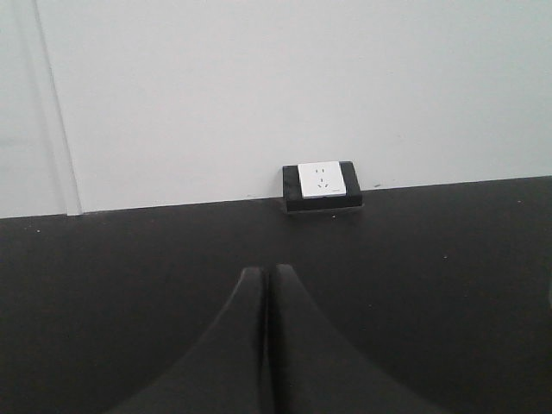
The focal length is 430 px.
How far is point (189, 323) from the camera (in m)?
0.492
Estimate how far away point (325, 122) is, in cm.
85.7
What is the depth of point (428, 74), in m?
0.835
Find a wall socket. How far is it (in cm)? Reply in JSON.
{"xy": [321, 178], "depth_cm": 84.1}
